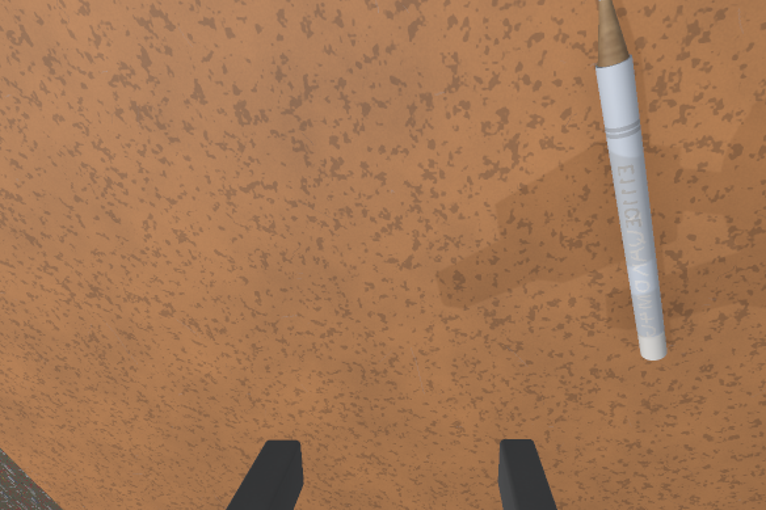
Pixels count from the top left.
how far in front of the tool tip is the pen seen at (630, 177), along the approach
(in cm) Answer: About 3.8cm.
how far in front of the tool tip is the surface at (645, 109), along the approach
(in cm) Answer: About 4.1cm.
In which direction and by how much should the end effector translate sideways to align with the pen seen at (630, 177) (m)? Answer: 0.078m right.
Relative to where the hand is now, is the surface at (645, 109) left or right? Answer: Right.
